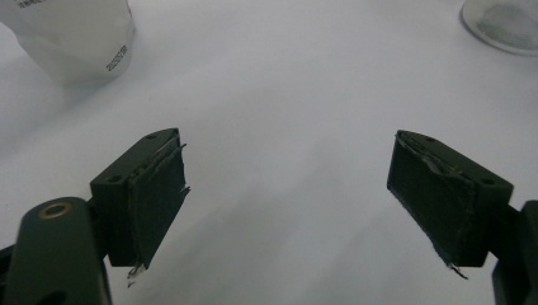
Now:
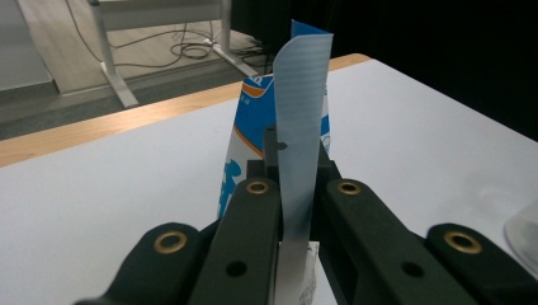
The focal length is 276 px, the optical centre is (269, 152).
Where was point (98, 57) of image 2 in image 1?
out of view
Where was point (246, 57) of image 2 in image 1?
out of view
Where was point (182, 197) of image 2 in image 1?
out of view
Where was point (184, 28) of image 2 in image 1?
out of view
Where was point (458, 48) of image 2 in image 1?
out of view
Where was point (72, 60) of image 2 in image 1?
out of view
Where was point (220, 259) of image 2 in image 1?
on the gripper
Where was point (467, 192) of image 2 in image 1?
out of view
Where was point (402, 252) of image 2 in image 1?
on the gripper
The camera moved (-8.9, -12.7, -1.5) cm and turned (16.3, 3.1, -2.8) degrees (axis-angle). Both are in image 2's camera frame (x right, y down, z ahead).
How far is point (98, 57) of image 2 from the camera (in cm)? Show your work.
In image 1: out of view, so can't triangulate
Estimated depth ≈ 165.5 cm
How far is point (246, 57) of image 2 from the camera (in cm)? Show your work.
In image 1: out of view, so can't triangulate
Estimated depth ≈ 208.8 cm
